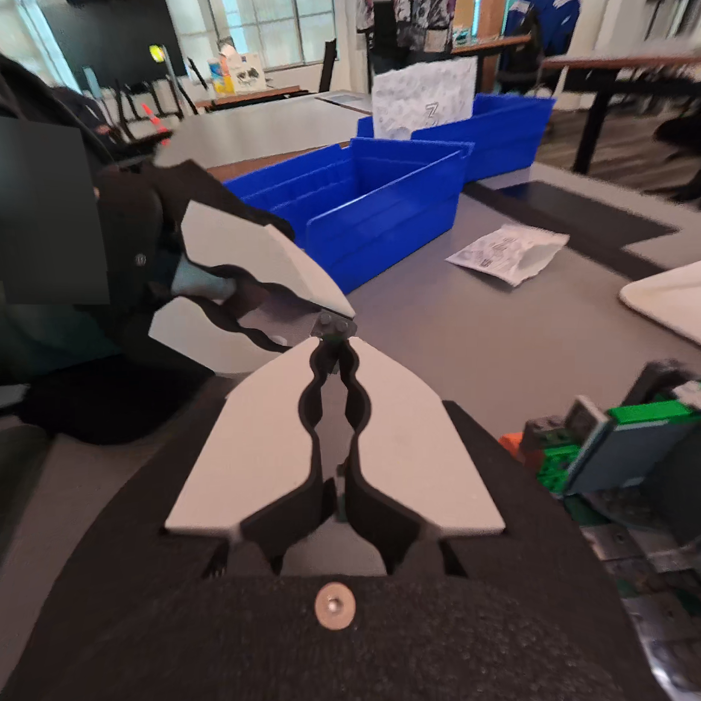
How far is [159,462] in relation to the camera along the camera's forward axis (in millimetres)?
73

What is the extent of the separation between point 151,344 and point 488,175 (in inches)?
26.99

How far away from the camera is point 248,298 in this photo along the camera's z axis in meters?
0.215

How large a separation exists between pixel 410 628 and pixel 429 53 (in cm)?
240.0

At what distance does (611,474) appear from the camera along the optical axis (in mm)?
185

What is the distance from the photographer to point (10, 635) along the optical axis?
0.165 meters

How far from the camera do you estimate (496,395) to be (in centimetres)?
26.8

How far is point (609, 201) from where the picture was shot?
529 mm

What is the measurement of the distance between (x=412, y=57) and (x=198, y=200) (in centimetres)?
220.4

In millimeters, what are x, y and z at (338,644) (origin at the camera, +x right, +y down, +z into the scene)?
(-2, 39, 44)

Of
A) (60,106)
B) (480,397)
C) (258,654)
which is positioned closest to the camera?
(258,654)

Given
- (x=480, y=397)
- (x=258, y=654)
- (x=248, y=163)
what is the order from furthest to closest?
(x=248, y=163) → (x=480, y=397) → (x=258, y=654)

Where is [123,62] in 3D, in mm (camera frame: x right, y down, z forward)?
(-2635, -3283, 3970)

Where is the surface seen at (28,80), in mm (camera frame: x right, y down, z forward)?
(-994, -824, 1043)

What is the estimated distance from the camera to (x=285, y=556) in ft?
0.620

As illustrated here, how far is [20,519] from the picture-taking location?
0.705 ft

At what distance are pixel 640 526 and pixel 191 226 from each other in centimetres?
26.9

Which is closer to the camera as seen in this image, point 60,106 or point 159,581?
point 159,581

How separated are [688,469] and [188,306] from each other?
24.9cm

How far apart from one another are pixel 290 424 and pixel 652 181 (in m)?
3.334

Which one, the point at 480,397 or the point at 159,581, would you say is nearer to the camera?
the point at 159,581

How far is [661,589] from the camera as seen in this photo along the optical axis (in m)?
0.165
